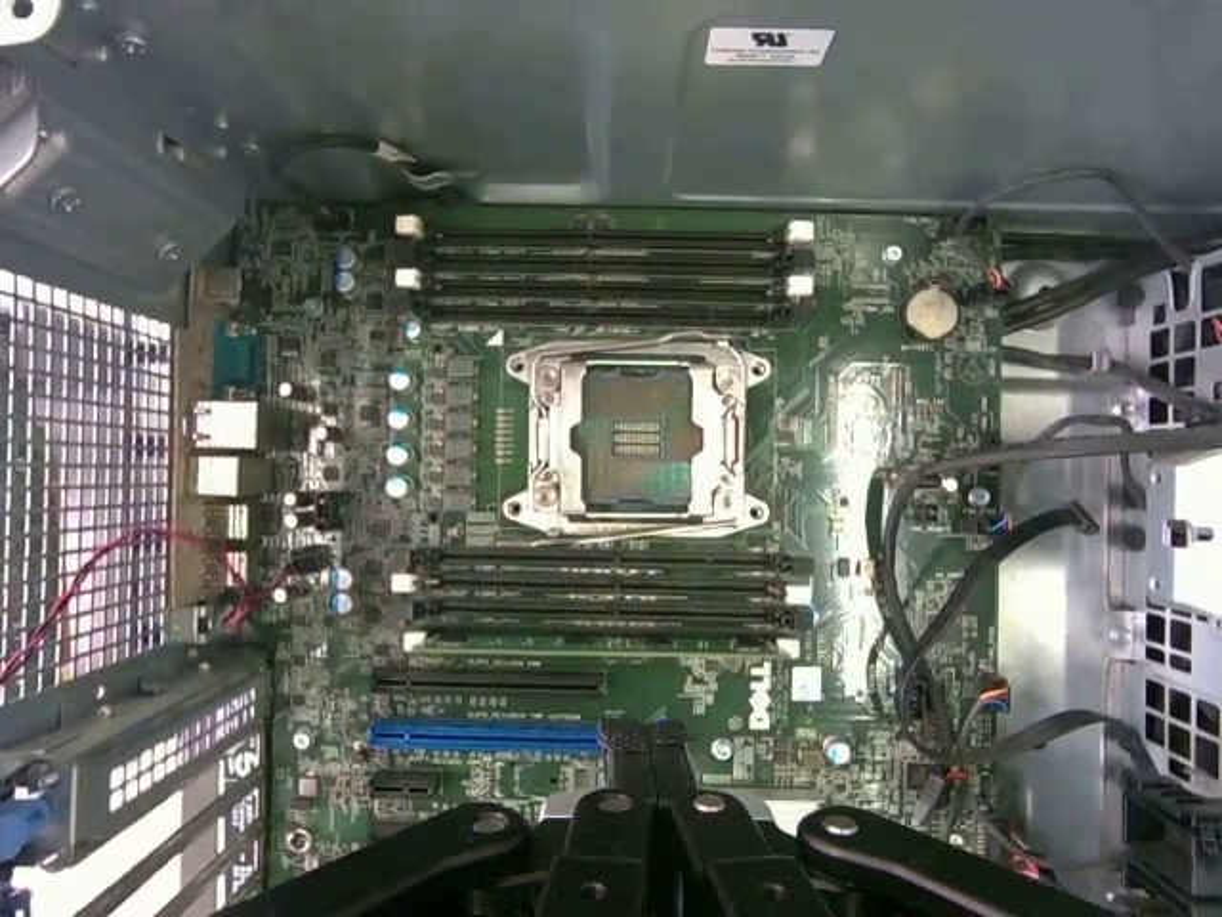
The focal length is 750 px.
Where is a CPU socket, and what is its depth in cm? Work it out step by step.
Location: (638, 421)
Opposite edges: (530, 435), (746, 438)
Size in pixels = √((746 - 530)² + (438 - 435)²) = 216 px
True size ≈ 8.4 cm
Depth = focal length × true size / size in pixels = 750 × 8.4 / 216 = 29.2 cm
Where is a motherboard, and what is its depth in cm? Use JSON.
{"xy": [575, 447], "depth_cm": 29.4}
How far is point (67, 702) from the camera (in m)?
0.213
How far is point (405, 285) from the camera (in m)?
0.280
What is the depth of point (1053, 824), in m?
0.305
